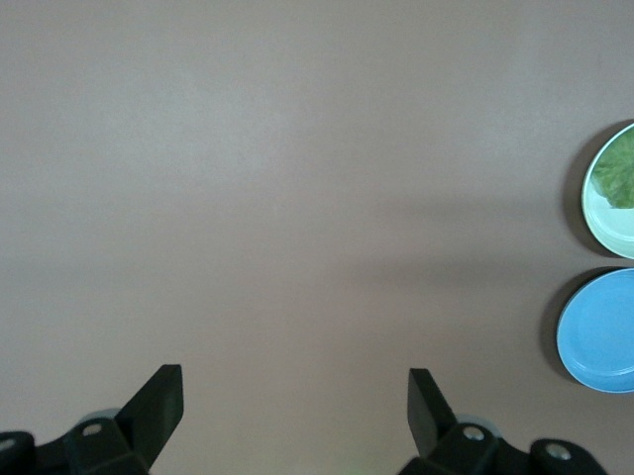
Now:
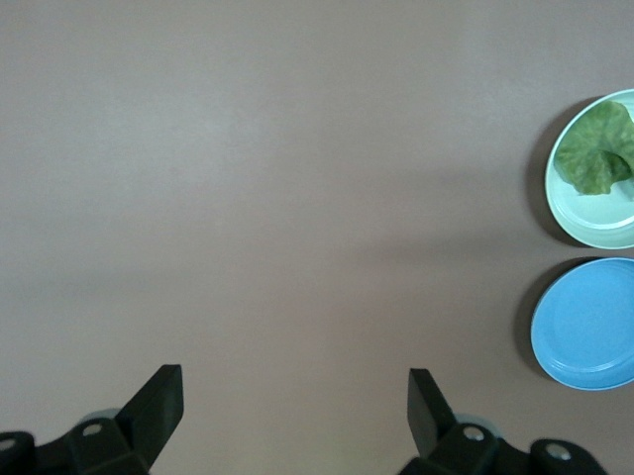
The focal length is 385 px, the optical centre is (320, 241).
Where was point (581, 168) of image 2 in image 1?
[615, 183]
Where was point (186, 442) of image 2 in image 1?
[221, 418]
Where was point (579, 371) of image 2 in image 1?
[600, 376]
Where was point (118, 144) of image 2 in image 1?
[188, 131]
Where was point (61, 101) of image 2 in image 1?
[141, 87]
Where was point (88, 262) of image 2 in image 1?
[148, 238]
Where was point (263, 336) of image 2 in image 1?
[304, 321]
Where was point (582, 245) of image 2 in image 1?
[612, 255]
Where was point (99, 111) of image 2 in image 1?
[175, 98]
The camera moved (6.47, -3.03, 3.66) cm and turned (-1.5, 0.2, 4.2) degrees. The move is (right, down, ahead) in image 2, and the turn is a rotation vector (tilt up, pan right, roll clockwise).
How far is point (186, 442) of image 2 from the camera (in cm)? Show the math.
Same point in image 1: (221, 418)
Lens distortion: small
With the camera's turn undone = (221, 418) rotated by (1.5, -0.2, -4.2) degrees = (233, 413)
Shift in x = 233 - 186 = 47 px
Pixels from centre = 233 - 320 = -87 px
Depth = (focal length * move right - pixels from centre * move ahead) / shift = (385 * 6.47 - (-87) * 3.66) / 47 = (2490.95 - (-318.42)) / 47 = 2809.37 / 47 = 59.8 cm
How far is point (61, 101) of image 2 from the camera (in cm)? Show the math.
Same point in image 1: (141, 87)
Lens distortion: small
With the camera's turn undone = (141, 87) rotated by (1.5, -0.2, -4.2) degrees = (126, 89)
Shift in x = 126 - 61 = 65 px
Pixels from centre = 126 - 320 = -194 px
Depth = (focal length * move right - pixels from centre * move ahead) / shift = (385 * 6.47 - (-194) * 3.66) / 65 = (2490.95 - (-710.04)) / 65 = 3200.99 / 65 = 49.2 cm
